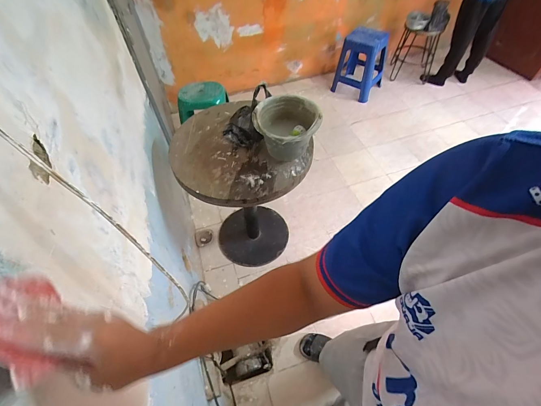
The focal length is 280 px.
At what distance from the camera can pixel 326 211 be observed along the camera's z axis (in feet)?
5.886

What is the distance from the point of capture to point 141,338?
1.094 ft

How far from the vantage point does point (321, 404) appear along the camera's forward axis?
1213mm

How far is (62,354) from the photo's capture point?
27.6cm

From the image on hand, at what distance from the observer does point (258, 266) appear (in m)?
1.606

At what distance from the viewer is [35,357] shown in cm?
26.2

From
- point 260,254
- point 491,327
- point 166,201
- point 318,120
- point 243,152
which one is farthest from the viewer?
point 260,254

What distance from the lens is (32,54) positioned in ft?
1.521

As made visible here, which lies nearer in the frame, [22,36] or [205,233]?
[22,36]

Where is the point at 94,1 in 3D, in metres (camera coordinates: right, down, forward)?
(-0.624, -0.717, 1.010)

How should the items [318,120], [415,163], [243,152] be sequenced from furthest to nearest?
[415,163], [243,152], [318,120]

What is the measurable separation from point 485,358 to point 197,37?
2.637 m

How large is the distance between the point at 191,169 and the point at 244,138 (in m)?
0.248

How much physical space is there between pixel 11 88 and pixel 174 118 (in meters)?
2.461

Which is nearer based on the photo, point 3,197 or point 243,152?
point 3,197

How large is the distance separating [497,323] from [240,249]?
1.586 meters

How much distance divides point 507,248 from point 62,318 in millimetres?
408

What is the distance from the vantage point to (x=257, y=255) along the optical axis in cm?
173.3

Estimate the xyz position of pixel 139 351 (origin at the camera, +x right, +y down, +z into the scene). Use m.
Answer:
(-0.150, 0.170, 0.325)

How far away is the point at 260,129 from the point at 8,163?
73.2 cm

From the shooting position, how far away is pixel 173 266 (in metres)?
1.016

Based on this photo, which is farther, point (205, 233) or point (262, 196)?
point (205, 233)

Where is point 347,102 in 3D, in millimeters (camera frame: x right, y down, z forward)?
(703, -910, 2586)
